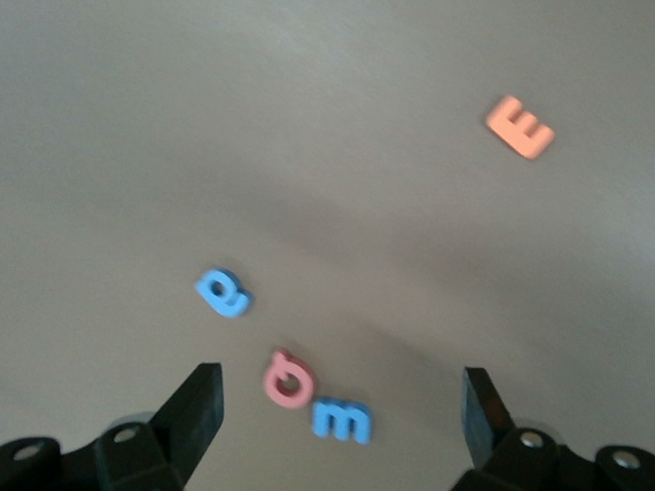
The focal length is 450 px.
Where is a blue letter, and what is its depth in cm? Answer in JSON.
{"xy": [348, 418], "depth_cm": 28.9}
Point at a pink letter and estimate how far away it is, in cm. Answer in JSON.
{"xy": [283, 366], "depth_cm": 29.1}
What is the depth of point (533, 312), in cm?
26.7
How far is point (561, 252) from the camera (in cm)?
26.0
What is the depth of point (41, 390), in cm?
33.2
